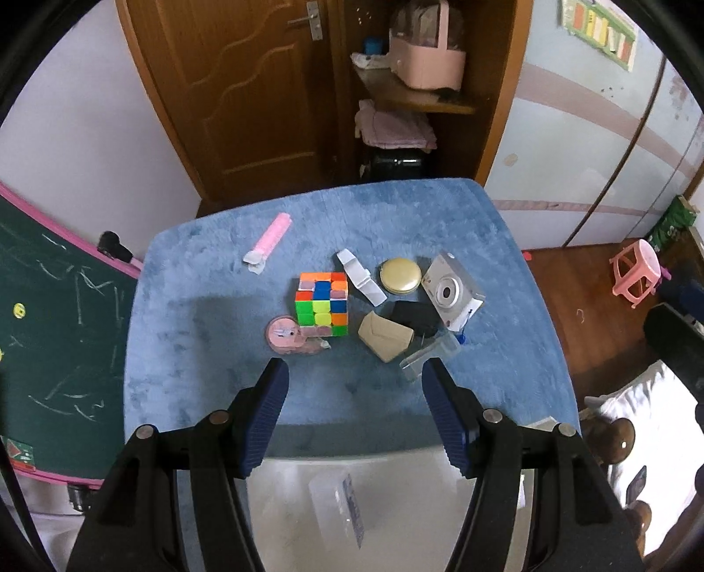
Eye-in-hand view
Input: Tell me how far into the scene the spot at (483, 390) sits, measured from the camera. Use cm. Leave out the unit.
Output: 27.8
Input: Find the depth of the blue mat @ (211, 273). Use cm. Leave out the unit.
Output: 37.2
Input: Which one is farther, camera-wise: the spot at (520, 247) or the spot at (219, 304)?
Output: spot at (520, 247)
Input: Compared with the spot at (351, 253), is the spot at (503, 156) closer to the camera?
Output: No
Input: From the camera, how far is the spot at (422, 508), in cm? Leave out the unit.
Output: 22.0
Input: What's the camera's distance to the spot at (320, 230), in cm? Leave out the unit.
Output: 39.6
